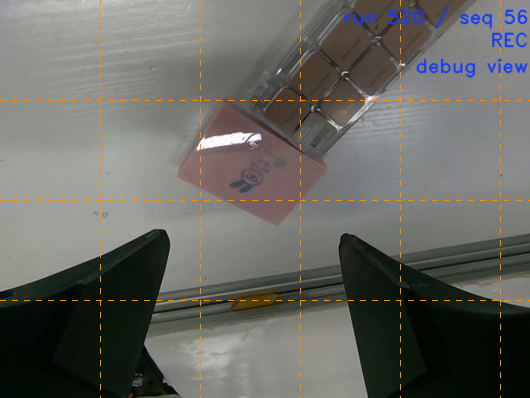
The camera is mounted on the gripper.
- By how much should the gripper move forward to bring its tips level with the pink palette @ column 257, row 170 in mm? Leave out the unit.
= 53
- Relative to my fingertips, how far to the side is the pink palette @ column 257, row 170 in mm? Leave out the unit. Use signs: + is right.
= 1
